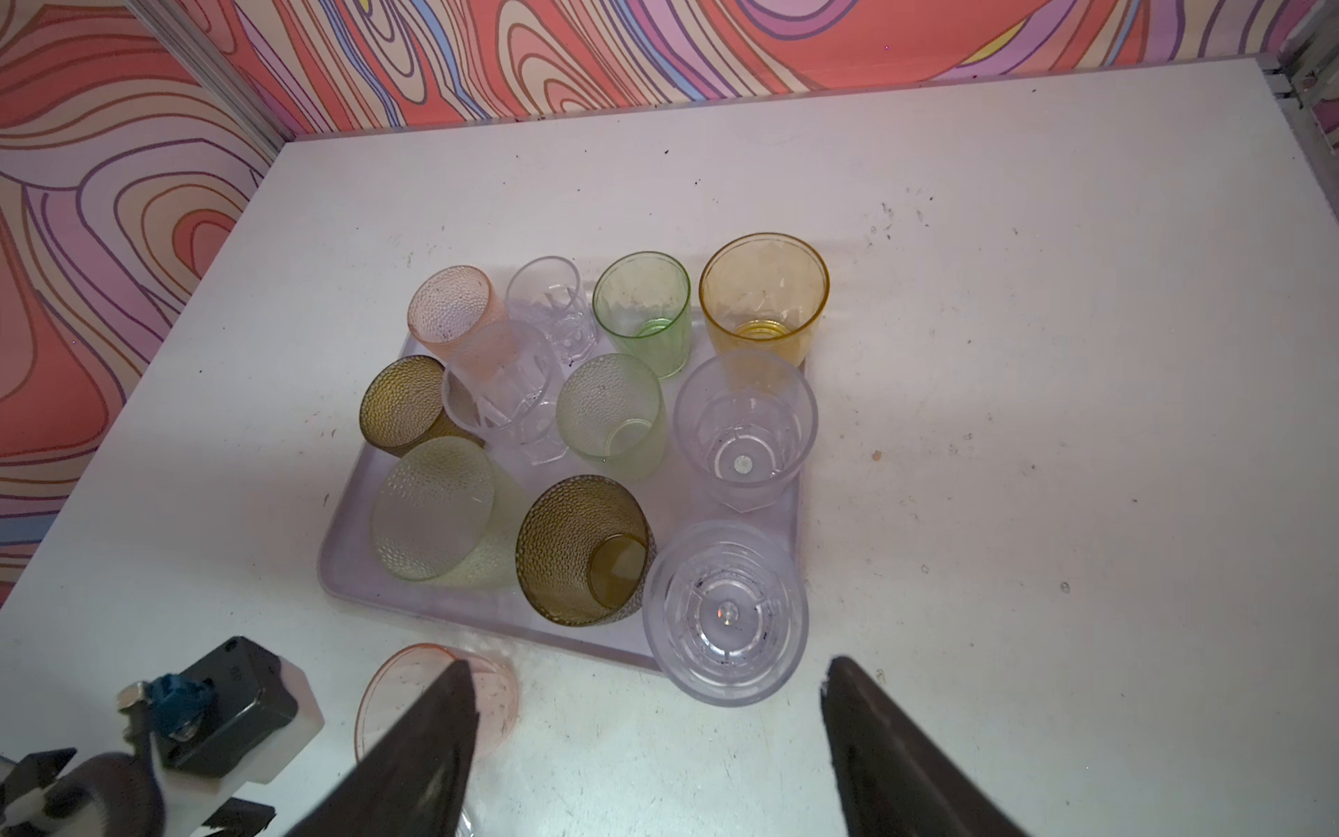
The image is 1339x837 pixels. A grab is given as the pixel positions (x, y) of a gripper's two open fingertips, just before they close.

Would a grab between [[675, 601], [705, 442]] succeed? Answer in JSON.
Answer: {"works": false, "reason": "slips"}

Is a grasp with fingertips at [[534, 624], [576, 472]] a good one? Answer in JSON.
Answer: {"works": false, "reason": "off_balance"}

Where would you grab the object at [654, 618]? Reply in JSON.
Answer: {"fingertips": [[652, 681], [697, 509]]}

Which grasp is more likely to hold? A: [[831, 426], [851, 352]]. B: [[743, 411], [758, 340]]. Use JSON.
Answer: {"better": "B", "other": "finger_hits_object"}

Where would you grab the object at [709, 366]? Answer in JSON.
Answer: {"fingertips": [[692, 361], [818, 375]]}

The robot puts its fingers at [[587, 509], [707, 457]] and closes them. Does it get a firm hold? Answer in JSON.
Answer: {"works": false, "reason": "slips"}

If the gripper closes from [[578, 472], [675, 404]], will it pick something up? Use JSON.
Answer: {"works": true}

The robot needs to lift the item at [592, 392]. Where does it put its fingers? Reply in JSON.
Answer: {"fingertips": [[576, 470], [676, 404]]}

